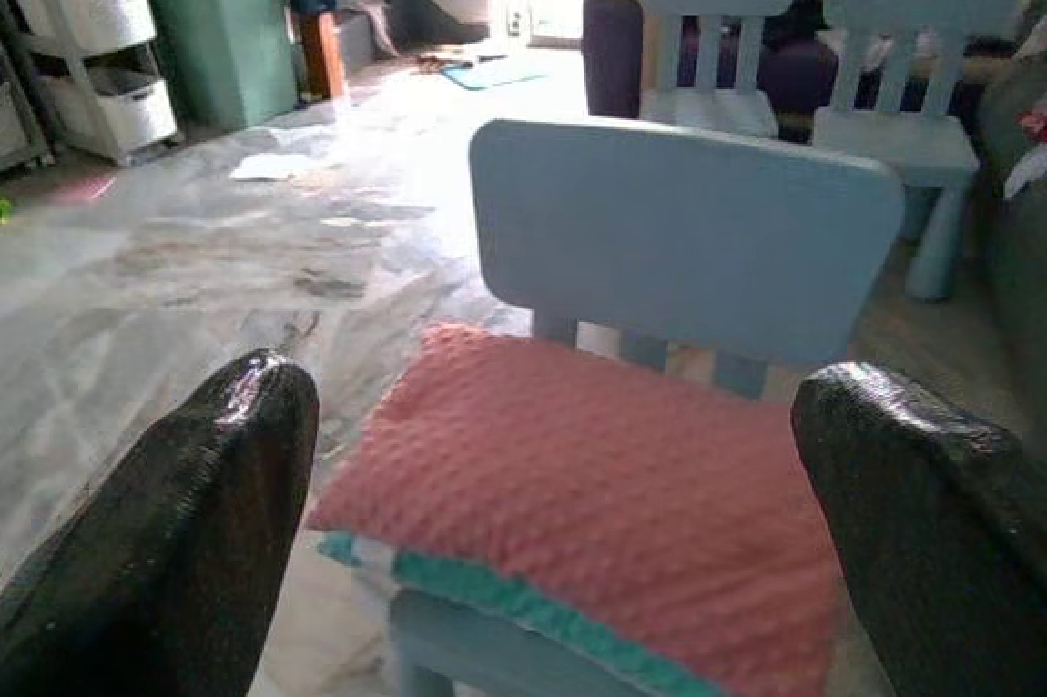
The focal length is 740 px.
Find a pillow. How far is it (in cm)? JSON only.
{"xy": [607, 510], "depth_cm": 54.5}
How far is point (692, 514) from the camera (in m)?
0.536
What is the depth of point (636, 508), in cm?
54.2
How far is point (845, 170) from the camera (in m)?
0.569
